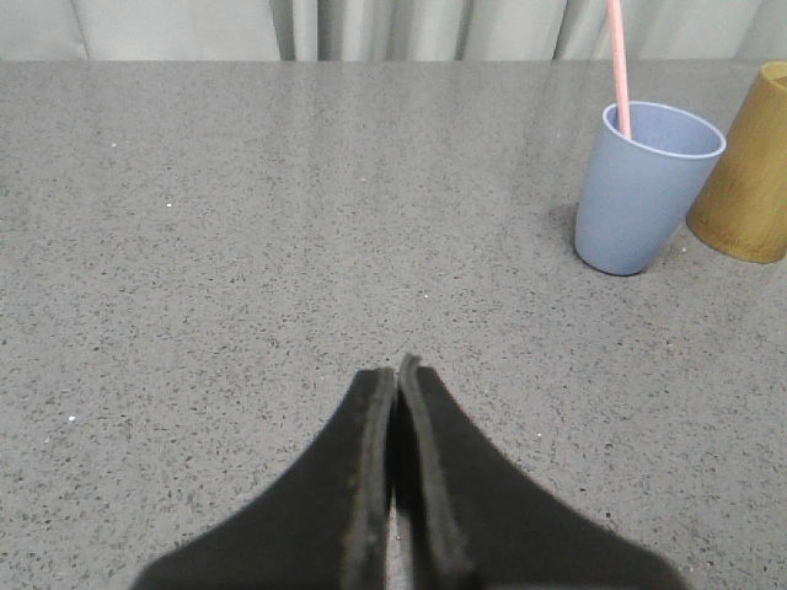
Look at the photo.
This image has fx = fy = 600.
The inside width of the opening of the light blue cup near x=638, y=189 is 7.2 cm.
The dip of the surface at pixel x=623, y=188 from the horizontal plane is 83°.
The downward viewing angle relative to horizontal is 42°.
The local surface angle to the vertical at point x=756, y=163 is 1°.
